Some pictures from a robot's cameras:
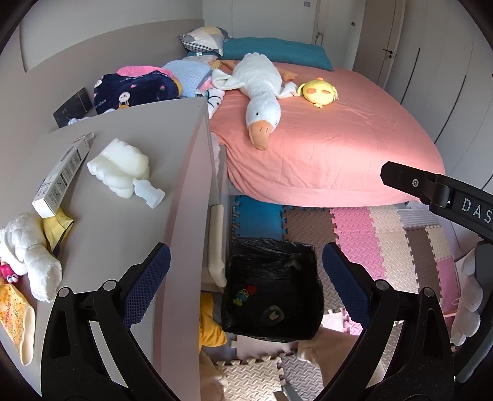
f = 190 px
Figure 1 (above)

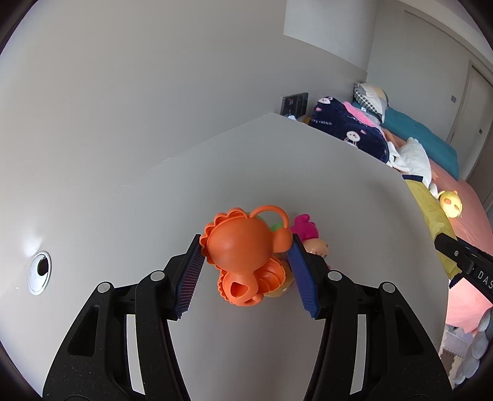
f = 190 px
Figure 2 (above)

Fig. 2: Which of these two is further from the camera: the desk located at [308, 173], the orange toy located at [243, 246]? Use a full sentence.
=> Seen from the camera, of the desk located at [308, 173] and the orange toy located at [243, 246] the further one is the desk.
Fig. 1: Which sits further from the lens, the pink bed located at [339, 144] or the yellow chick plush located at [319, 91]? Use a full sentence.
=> Of the yellow chick plush located at [319, 91] and the pink bed located at [339, 144], the one farther from the camera is the yellow chick plush.
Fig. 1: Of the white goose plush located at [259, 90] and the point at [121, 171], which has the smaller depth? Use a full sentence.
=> For the white goose plush located at [259, 90] versus the point at [121, 171], closer to the camera is the point at [121, 171].
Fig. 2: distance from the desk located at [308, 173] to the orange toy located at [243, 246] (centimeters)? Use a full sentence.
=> The distance separating the desk located at [308, 173] and the orange toy located at [243, 246] is roughly 22.5 centimeters.
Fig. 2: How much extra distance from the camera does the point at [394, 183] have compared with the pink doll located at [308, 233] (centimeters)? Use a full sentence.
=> Compared with the pink doll located at [308, 233], the point at [394, 183] is farther from the lens by 13.1 centimeters.
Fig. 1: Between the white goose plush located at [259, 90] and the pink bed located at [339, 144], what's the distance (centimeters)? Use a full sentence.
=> The distance from the white goose plush located at [259, 90] to the pink bed located at [339, 144] is 42.6 centimeters.
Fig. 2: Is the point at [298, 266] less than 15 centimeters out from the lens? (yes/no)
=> yes
